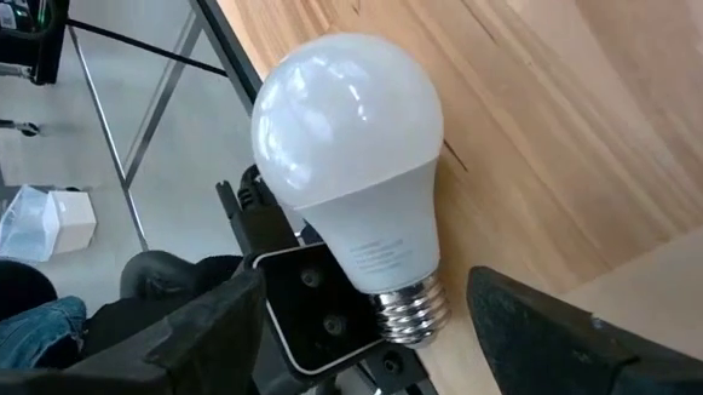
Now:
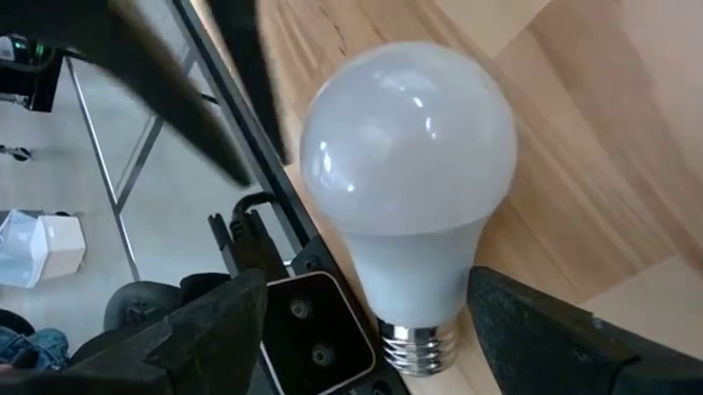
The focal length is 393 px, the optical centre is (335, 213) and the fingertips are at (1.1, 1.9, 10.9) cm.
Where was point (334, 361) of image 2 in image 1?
[345, 331]
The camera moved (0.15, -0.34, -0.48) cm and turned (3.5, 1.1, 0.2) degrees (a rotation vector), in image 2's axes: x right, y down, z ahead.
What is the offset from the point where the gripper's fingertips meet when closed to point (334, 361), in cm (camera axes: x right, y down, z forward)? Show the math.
Same point in image 1: (345, 331)
Lens distortion: small
With the camera's turn undone = (345, 331) rotated by (-3.5, -1.1, -0.2) degrees = (338, 358)
Disparity in x = 338 - 334 = 4 px, too small to triangulate
Depth by eye ≈ 13.6 cm
Right of the camera = (x - centre x) * depth / focal length = (334 - 335) * 13.6 / 393 = 0.0 cm
Down from the camera = (y - centre y) * depth / focal length = (361 - 213) * 13.6 / 393 = 5.1 cm
Offset = (right, down, depth) - fingertips = (0.0, 5.1, 13.6) - (1.1, 1.9, 10.9) = (-1.1, 3.2, 2.7) cm
Between the fingers? no
